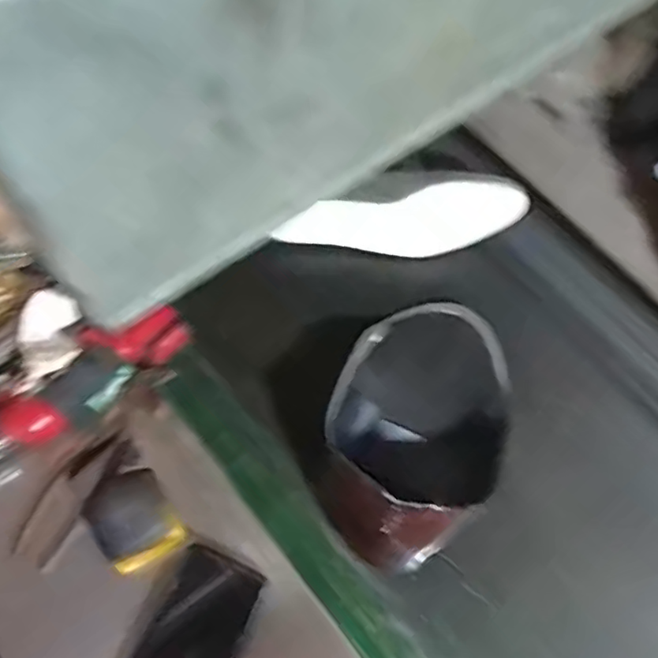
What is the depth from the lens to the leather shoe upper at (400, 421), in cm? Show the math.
Opposite edges: (442, 302), (388, 572)
Real size parallel to the image plane ≈ 26.7 cm
Apparent size = √((442 - 388)² + (572 - 302)²) = 275 px
Focal length ≈ 620 px
Distance = focal length · real size / apparent size = 620 · 26.7 / 275 = 60.2 cm
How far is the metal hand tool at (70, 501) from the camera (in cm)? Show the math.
Opposite edges: (125, 436), (29, 561)
Real size parallel to the image plane ≈ 14.4 cm
Apparent size = √((125 - 29)² + (561 - 436)²) = 158 px
Distance = focal length · real size / apparent size = 620 · 14.4 / 158 = 56.5 cm
